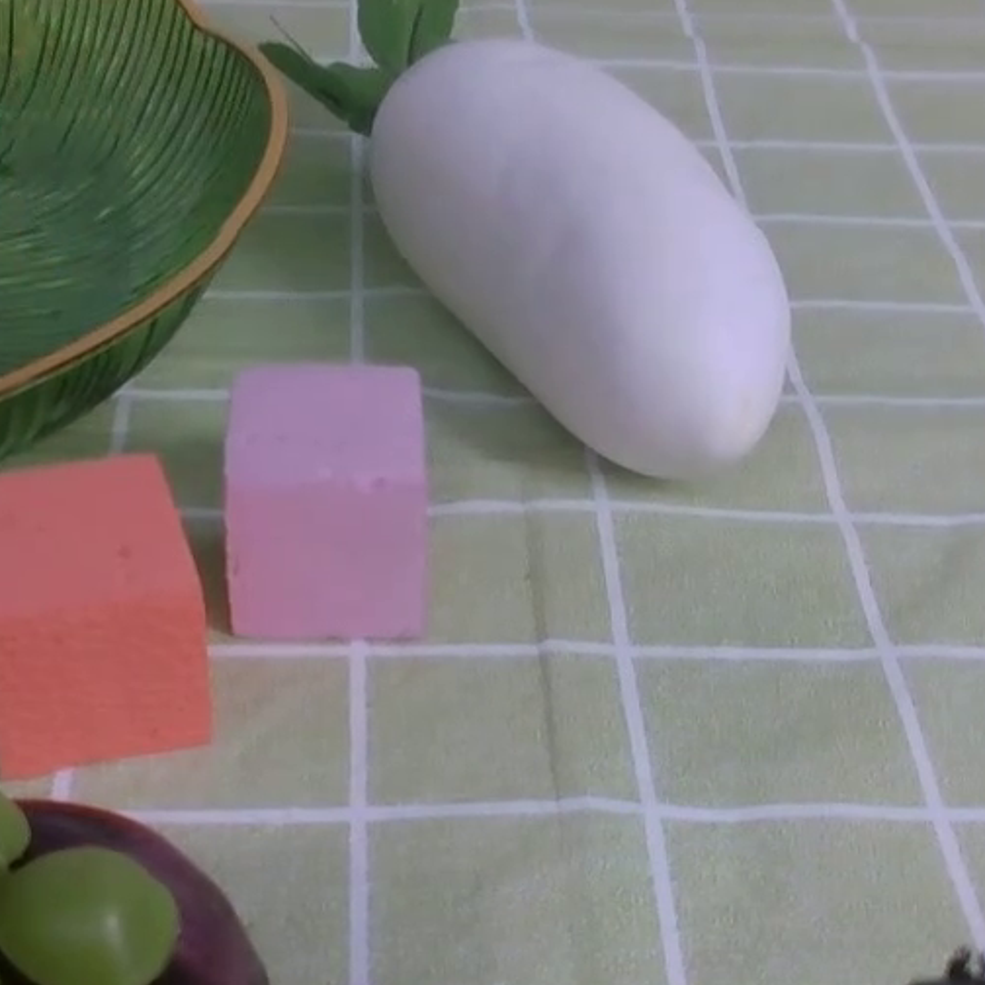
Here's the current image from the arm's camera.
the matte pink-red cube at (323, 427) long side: 5 centimetres
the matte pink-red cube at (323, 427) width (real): 3 centimetres
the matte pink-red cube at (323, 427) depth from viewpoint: 30 centimetres
